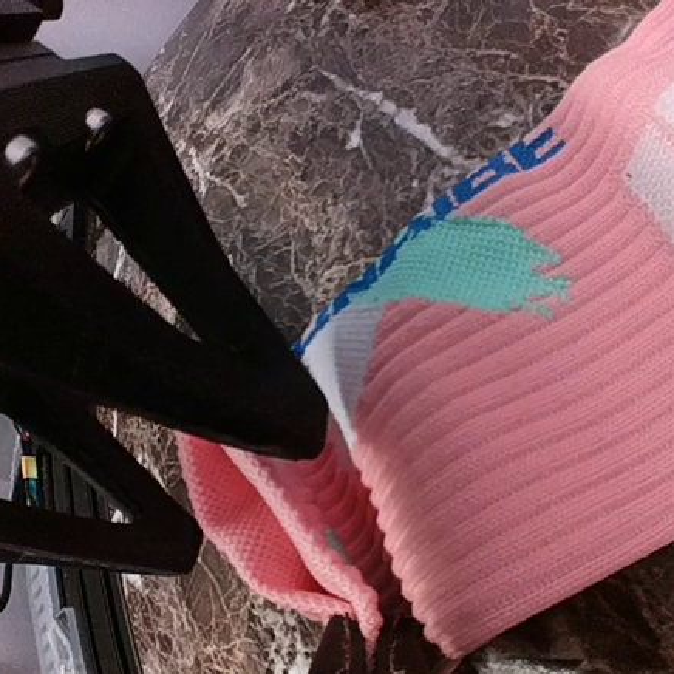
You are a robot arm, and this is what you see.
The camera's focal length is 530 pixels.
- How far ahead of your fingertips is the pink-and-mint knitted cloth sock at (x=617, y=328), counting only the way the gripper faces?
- Roughly 14 mm ahead of the tips.
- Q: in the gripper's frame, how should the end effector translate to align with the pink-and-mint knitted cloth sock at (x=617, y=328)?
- Move the gripper 41 mm to the right and 59 mm up.
